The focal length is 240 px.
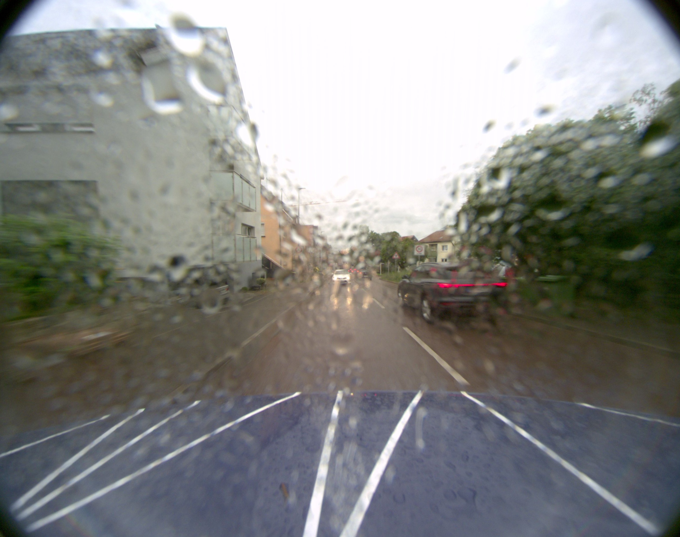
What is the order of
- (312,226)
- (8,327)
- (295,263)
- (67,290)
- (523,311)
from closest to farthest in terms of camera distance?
(8,327) → (67,290) → (523,311) → (295,263) → (312,226)

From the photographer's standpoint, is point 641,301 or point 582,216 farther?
point 641,301

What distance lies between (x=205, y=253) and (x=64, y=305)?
23.0 ft

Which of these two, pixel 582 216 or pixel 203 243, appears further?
pixel 203 243

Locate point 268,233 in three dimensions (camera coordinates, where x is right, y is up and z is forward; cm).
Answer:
(-700, 361, 2287)

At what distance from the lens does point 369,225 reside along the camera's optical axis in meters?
67.8

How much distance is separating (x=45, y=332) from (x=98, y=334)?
2.36 feet

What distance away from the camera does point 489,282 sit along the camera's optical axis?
4683 mm

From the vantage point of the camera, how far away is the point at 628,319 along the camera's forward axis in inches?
279

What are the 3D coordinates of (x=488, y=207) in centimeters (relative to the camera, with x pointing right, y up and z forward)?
(479, 206, 775)

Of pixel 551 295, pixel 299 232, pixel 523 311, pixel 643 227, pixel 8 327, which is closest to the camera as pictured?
pixel 8 327

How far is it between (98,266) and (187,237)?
584 cm

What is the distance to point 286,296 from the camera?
45.0 ft

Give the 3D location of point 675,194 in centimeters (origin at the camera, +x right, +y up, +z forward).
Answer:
(670, 153, 478)

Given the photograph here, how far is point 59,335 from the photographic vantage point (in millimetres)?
3269

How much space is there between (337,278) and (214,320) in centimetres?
1506

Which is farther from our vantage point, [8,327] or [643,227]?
[643,227]

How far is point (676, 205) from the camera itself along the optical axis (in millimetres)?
4748

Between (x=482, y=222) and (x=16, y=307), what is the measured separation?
11.1 metres

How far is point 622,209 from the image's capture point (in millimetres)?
5220

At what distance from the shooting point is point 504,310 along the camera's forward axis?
4.65m

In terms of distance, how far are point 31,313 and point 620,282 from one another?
1533 centimetres

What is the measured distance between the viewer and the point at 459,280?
16.8ft
